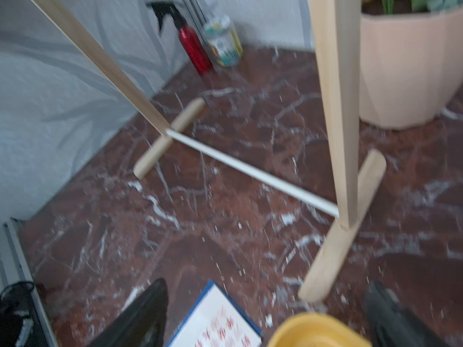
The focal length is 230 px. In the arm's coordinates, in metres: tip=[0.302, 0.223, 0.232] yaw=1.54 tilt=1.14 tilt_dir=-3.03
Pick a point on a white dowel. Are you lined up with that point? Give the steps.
White dowel: at (316, 201)
Going straight down, the gripper lands at: (316, 320)
Gap right in the image ≈ 0.011 m
Gap up in the image ≈ 0.135 m
Image right, in the arm's axes = (cos(yaw), sin(yaw)) = (cos(1.54), sin(1.54)) = (0.031, 1.000)
Image up, in the arm's axes = (-sin(yaw), cos(yaw)) = (-1.000, 0.031)
Move = gap right * image right + gap up * image up = 0.011 * (0.031, 1.000) + 0.135 * (-1.000, 0.031) = (-0.135, 0.015) m
Goal = tip + move = (0.302, 0.223) + (-0.135, 0.015) = (0.167, 0.238) m
Distance to move = sqrt((-0.135)^2 + 0.015^2) = 0.136 m
Lined up (within 0.02 m)? 0.136 >= 0.02, so no
